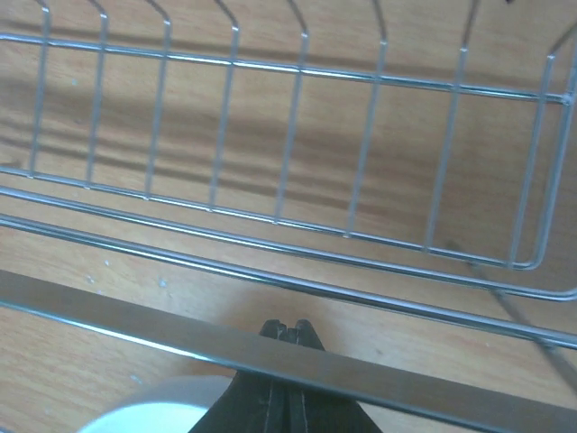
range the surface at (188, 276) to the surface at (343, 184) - 9.1 centimeters.
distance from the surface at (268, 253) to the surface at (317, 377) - 11.5 centimeters.
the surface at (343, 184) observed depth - 16.8 centimeters.
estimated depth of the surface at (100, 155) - 18.9 centimeters.
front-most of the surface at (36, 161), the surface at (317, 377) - The surface at (317, 377).
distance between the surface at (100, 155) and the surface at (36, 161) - 4.1 centimeters.
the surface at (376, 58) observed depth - 16.4 centimeters.
